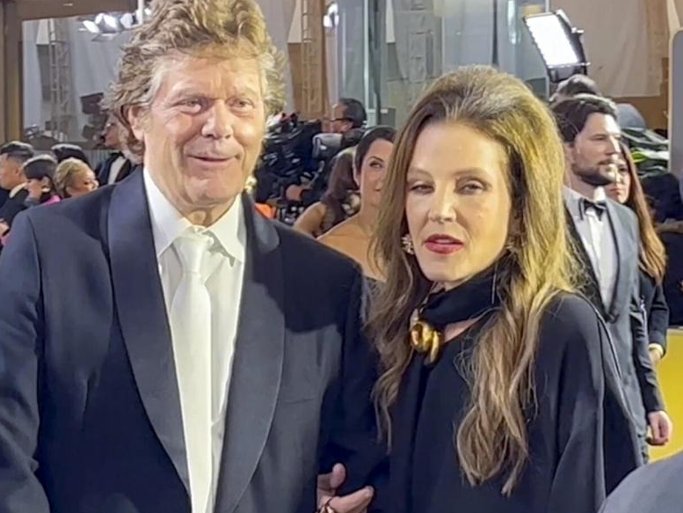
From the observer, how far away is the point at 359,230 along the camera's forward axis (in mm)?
4181

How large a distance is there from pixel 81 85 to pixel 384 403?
13.3m

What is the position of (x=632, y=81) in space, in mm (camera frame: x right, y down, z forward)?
(2251, -1353, 11016)

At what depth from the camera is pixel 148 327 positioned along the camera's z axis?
1.81 m

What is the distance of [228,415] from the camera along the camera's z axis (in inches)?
71.1

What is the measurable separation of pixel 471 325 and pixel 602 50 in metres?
9.72

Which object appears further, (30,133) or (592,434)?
(30,133)

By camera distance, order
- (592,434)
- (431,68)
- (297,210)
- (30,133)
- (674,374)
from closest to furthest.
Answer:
(592,434), (674,374), (297,210), (431,68), (30,133)

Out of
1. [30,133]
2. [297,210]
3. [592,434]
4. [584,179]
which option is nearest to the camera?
[592,434]

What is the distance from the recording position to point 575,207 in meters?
3.92

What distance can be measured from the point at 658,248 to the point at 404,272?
2.65m

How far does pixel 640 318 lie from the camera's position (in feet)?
13.2

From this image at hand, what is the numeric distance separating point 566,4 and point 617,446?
9593 mm

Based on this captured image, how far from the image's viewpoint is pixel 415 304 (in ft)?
6.37

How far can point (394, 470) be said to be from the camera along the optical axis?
1876 mm

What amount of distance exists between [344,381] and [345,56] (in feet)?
32.5

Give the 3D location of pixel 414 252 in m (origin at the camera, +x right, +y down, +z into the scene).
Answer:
(0.10, 0.00, 1.94)

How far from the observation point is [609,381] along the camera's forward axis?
1.80 metres

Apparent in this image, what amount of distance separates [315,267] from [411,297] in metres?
0.14

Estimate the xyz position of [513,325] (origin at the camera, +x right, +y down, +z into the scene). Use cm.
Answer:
(22, 9, 183)

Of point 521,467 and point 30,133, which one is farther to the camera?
point 30,133

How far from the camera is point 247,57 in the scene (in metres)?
1.83

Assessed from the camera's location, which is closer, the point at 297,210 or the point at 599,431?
the point at 599,431
